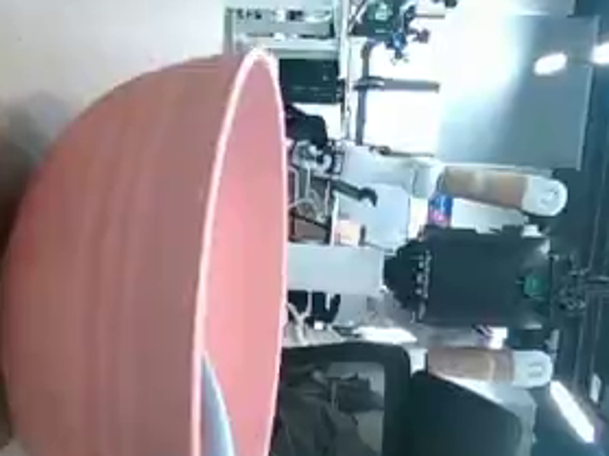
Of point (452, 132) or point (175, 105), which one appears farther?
point (452, 132)

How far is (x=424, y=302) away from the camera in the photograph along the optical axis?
202.6 centimetres

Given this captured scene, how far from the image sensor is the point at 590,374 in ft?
26.54

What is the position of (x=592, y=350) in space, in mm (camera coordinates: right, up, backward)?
(2724, -1170, -8066)

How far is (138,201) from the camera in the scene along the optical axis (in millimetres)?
164

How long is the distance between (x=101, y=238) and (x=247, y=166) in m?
0.11

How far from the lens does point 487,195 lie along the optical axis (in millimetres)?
2089

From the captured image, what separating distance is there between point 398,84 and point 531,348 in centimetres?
639.6

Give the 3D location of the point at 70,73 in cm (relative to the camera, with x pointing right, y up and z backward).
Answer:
(-6.7, 4.4, -24.6)

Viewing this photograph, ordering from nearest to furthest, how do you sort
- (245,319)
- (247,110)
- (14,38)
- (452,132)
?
(14,38)
(247,110)
(245,319)
(452,132)

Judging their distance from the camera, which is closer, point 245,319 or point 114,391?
point 114,391

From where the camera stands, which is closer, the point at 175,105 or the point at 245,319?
the point at 175,105

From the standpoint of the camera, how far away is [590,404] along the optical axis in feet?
25.41

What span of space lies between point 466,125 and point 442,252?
646.9 centimetres

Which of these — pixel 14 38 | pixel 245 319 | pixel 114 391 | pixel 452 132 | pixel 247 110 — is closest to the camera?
pixel 114 391

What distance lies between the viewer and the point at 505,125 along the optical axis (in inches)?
327.26

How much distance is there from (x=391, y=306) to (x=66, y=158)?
6.588ft

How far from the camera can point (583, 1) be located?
810.8 centimetres

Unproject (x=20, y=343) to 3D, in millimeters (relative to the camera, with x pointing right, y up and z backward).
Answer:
(-59, -24, -172)

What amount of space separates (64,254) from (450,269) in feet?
6.26

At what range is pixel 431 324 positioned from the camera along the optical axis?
2.05 meters

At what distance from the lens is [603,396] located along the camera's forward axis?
768.6cm

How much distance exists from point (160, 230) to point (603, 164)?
864.1 cm
